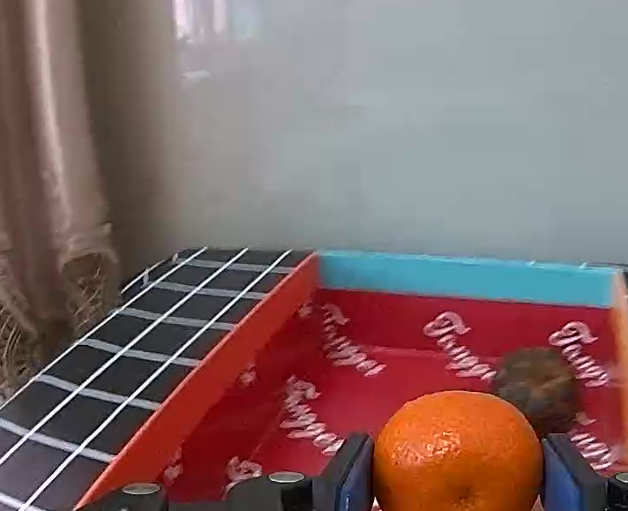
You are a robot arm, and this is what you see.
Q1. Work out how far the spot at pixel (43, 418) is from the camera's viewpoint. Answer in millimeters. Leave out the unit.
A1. 343

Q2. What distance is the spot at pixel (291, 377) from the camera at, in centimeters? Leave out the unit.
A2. 34.0

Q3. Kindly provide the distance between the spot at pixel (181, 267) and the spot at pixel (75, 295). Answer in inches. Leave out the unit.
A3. 5.5

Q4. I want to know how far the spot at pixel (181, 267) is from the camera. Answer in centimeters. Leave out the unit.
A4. 53.3

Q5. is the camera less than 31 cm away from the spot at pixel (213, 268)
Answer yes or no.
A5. no

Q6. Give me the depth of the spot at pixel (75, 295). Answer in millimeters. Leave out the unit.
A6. 599

